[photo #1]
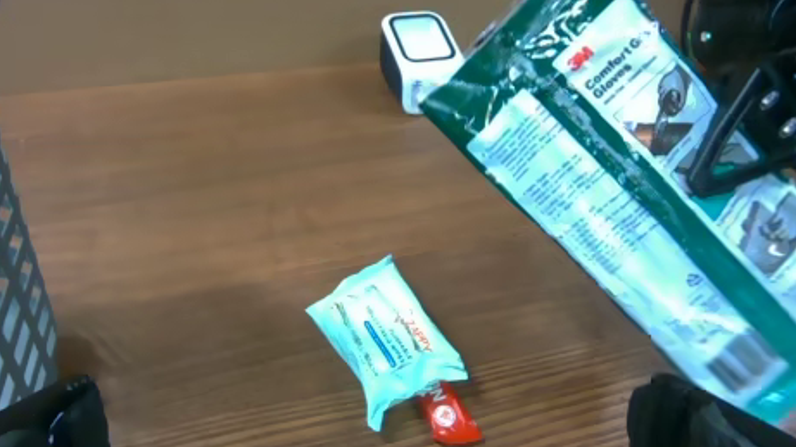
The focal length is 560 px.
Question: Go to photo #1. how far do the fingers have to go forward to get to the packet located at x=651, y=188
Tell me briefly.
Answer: Roughly 0.222 meters ahead of the tips.

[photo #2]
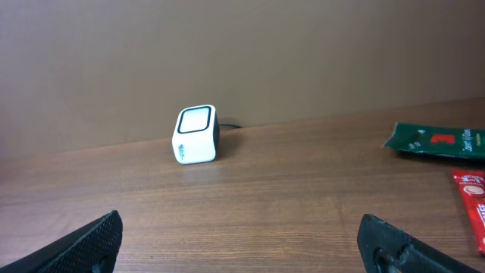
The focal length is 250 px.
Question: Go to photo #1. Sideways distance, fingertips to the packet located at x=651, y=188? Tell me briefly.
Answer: 0.157 meters to the right, more or less.

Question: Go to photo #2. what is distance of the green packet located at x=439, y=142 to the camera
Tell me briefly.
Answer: The camera is 0.400 meters from the green packet located at x=439, y=142.

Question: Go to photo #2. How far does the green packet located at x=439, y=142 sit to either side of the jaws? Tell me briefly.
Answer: I'd say 0.325 meters to the right.

